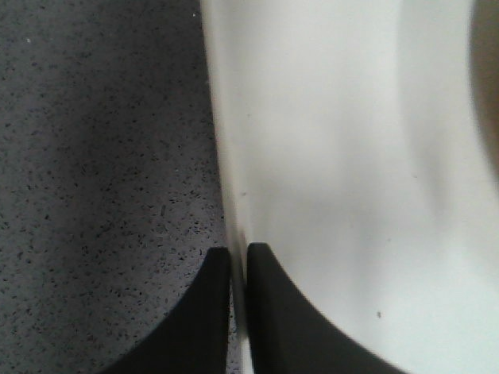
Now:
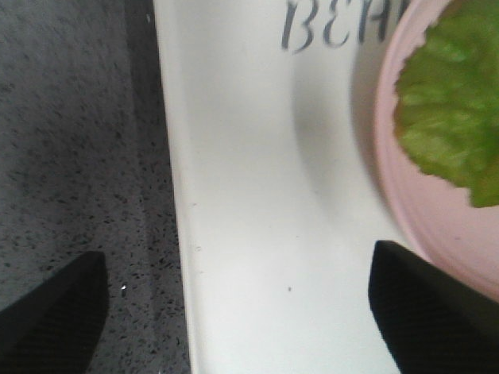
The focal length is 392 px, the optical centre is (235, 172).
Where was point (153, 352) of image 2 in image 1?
[182, 258]
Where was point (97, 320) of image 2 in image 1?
on the gripper
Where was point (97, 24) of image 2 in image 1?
[155, 13]
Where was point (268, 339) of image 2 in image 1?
hidden
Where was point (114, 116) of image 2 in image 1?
[163, 82]
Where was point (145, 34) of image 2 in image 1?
[190, 24]
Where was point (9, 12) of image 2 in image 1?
out of view
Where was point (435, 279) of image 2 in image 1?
on the gripper
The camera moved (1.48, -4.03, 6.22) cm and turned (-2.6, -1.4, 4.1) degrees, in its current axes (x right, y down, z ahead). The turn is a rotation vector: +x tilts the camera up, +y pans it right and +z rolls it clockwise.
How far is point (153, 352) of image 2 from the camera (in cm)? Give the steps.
Same point in image 1: (182, 258)
Lens distortion: small
Corrected for the turn = (182, 258) rotated by (2.6, 1.4, -4.1) degrees = (198, 243)
Disparity in y = 243 - 352 = -109 px
Pixels from centre = 243 - 172 = 71 px
Depth = (focal length * move down - pixels from centre * move ahead) / disparity = (392 * (-4.03) - 71 * 6.22) / (-109) = (-1579.76 - 441.62) / (-109) = -2021.38 / (-109) = 18.5 cm
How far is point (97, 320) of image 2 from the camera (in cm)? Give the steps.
Same point in image 1: it moves with the camera, so can't triangulate
Estimated depth: about 10.0 cm
